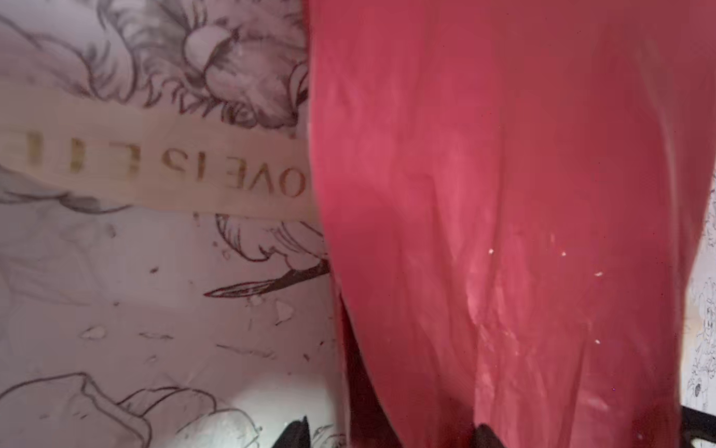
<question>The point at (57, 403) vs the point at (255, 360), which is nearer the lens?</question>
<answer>point at (57, 403)</answer>
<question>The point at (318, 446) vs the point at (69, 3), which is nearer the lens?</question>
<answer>point at (69, 3)</answer>
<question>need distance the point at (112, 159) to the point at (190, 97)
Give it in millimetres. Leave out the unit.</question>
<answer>25</answer>
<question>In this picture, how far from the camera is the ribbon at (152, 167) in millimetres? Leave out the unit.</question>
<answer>100</answer>
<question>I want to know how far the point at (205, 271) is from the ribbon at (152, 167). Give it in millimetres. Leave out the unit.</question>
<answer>30</answer>
